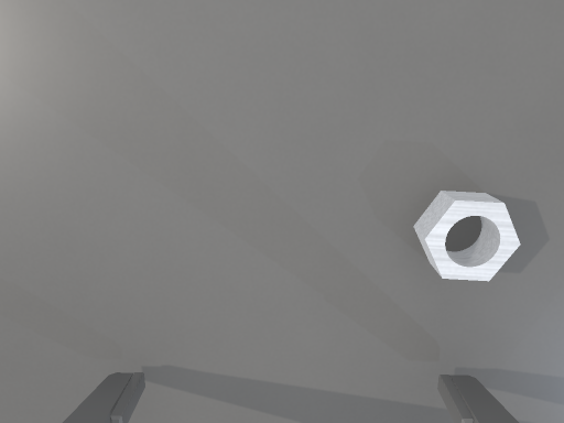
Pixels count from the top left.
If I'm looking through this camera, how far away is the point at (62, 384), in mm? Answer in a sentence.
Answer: Seen from the camera, the point at (62, 384) lies at a depth of 105 millimetres.
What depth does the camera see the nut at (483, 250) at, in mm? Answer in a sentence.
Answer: Measured from the camera, the nut at (483, 250) is 90 millimetres away.
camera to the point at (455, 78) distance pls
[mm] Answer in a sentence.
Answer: Measured from the camera, the point at (455, 78) is 85 millimetres away.
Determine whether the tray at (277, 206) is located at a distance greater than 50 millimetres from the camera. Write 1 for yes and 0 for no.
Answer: 1
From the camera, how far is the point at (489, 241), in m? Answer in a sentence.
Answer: From the viewpoint of this photo, the point at (489, 241) is 0.089 metres away.
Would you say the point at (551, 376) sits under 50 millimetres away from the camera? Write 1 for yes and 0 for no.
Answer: 0
